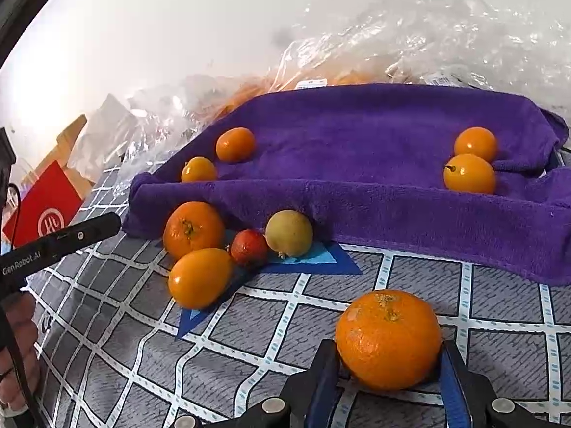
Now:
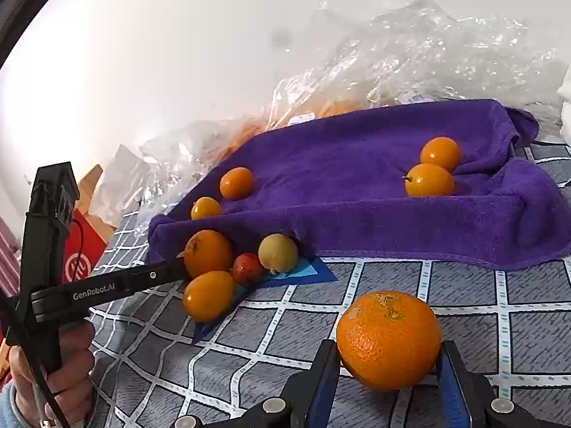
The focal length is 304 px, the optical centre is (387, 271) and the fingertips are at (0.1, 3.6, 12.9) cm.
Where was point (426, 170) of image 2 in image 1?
[471, 162]
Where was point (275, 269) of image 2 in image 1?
[285, 253]
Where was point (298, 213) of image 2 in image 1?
[319, 189]
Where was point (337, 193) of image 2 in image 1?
[355, 170]
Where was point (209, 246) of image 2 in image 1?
[202, 216]
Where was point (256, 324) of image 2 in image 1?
[260, 319]
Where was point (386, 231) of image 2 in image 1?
[423, 224]
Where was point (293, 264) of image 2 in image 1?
[306, 248]
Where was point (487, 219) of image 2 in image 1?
[541, 229]
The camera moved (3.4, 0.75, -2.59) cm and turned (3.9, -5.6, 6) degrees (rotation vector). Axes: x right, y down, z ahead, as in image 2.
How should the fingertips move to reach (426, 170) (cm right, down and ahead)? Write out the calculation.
Match in image 1: (471, 162)
Lens distortion: small
With the camera's turn undone = (471, 162) rotated by (-3.9, 5.6, -6) degrees = (491, 172)
Shift in x = 491 − 426 = 65 px
Pixels from centre = 491 − 387 = 104 px
Depth = (focal length × move right − pixels from centre × move ahead) ÷ shift = (304 × 3.4 − 104 × (-2.59)) ÷ 65 = (1033.6 − (-269.36)) ÷ 65 = 1302.96 ÷ 65 = 20.0 cm
Right of the camera ≈ 2.7 cm
Down from the camera ≈ -6.9 cm
From the fingertips = (right, down, depth) − fingertips = (2.7, -6.9, 20.0) − (0.1, 3.6, 12.9) = (2.6, -10.5, 7.1) cm
Would the fingertips close on that exact spot? no
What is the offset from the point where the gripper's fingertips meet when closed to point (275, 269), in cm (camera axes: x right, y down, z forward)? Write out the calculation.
Match in image 1: (285, 253)
Lens distortion: small
With the camera's turn undone = (285, 253) rotated by (-3.9, 5.6, -6) degrees = (317, 283)
Shift in x = 317 − 275 = 42 px
Pixels from centre = 317 − 387 = -70 px
Depth = (focal length × move right − pixels from centre × move ahead) ÷ shift = (304 × 3.4 − (-70) × (-2.59)) ÷ 42 = (1033.6 − 181.3) ÷ 42 = 852.3 ÷ 42 = 20.3 cm
Right of the camera ≈ -7.8 cm
Down from the camera ≈ -0.1 cm
From the fingertips = (right, down, depth) − fingertips = (-7.8, -0.1, 20.3) − (0.1, 3.6, 12.9) = (-7.9, -3.7, 7.4) cm
Would the fingertips close on that exact spot? no
